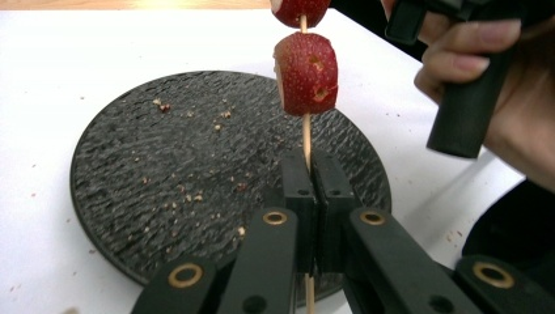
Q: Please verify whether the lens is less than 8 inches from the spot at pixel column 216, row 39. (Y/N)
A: N.
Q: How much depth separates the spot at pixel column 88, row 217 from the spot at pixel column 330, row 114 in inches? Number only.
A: 4.7
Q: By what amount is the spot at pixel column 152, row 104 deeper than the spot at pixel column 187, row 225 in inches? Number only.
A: 2.2
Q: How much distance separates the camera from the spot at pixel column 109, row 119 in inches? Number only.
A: 7.5
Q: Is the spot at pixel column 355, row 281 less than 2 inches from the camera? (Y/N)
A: N.
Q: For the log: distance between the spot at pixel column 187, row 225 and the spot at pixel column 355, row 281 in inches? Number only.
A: 4.5
